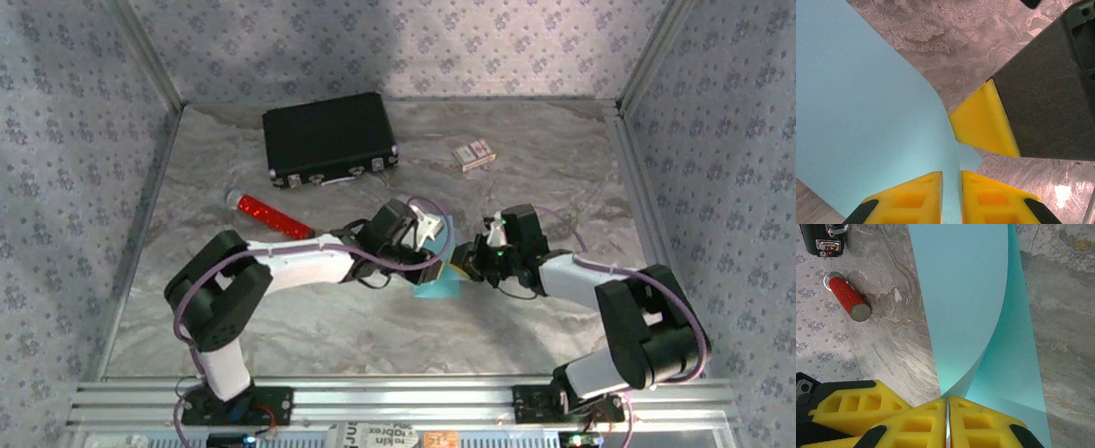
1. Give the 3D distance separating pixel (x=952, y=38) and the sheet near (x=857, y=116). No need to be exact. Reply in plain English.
~111 millimetres
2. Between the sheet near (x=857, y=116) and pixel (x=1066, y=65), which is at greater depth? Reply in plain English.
It's the sheet near (x=857, y=116).
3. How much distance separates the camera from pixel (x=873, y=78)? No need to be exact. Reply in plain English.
Pixel (x=873, y=78) sits about 137 millimetres away.
